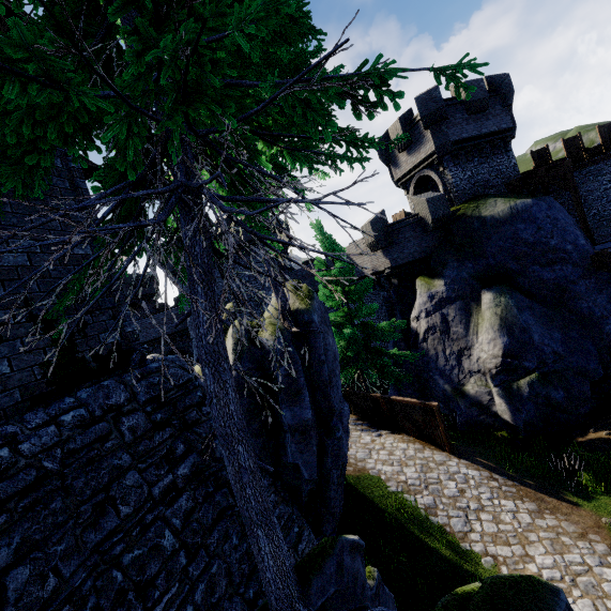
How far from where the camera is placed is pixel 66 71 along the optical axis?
338 cm

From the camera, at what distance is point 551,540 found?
9026 millimetres

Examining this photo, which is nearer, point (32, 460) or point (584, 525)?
point (32, 460)

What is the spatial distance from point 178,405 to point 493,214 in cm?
1899

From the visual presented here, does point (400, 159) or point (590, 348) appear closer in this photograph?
point (590, 348)

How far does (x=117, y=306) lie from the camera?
5.88 m

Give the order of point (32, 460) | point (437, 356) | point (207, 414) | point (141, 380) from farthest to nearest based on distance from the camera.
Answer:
point (437, 356), point (207, 414), point (141, 380), point (32, 460)

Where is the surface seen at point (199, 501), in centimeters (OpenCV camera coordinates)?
(-166, 306, 531)

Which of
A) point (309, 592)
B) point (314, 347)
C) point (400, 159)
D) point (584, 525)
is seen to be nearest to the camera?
point (309, 592)

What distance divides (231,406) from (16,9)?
376 centimetres

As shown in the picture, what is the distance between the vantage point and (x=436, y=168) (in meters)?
21.8

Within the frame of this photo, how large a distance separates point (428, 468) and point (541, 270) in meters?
11.4

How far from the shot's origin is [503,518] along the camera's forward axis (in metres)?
9.95

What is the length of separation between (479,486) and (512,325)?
7694mm

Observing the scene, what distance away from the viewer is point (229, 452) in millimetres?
2964

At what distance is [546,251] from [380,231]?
8.48 meters

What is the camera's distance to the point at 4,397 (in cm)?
391

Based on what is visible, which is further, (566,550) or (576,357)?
(576,357)

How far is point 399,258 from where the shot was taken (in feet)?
69.8

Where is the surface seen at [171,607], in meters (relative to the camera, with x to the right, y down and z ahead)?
(-1.67, 3.76, 4.22)

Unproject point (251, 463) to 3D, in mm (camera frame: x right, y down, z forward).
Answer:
(-475, 1396, 3004)

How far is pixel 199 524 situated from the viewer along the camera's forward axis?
510cm

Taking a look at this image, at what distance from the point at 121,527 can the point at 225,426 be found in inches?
102
